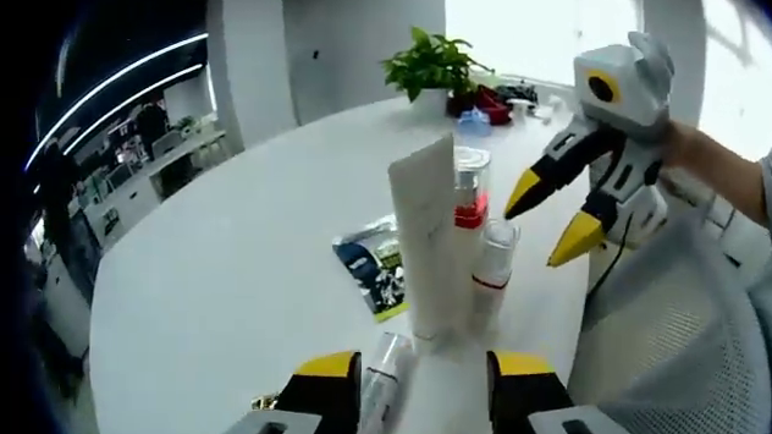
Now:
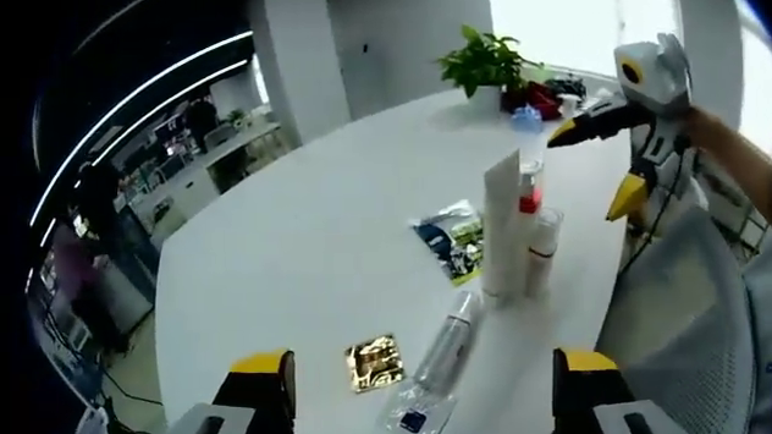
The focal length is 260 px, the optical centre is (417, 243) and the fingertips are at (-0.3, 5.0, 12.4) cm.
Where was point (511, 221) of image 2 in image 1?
[445, 238]
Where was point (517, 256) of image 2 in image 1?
[455, 284]
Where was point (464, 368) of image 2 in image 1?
[395, 432]
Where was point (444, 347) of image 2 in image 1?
[365, 408]
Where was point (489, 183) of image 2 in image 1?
[401, 180]
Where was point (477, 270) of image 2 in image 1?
[406, 302]
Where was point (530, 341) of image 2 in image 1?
[479, 395]
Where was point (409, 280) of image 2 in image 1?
[325, 314]
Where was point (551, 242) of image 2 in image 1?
[503, 269]
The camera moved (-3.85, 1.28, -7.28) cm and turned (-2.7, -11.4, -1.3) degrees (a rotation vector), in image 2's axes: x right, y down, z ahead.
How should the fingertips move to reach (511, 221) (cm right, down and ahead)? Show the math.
In image 1: (445, 238)
Lens distortion: too large to triangulate
Estimated depth ≈ 22.2 cm
Right of the camera ≈ 8.4 cm
Down from the camera ≈ -1.9 cm
Offset = (right, down, depth) - fingertips = (8.4, -1.9, 22.2) - (-0.3, 5.0, 12.4) = (8.7, -6.9, 9.8) cm
Between the fingers? no
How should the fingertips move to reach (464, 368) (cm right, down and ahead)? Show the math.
In image 1: (395, 432)
Lens distortion: too large to triangulate
Estimated depth ≈ 25.4 cm
Right of the camera ≈ 5.1 cm
Down from the camera ≈ 13.5 cm
Offset = (right, down, depth) - fingertips = (5.1, 13.5, 25.4) - (-0.3, 5.0, 12.4) = (5.4, 8.5, 13.0) cm
Between the fingers? no
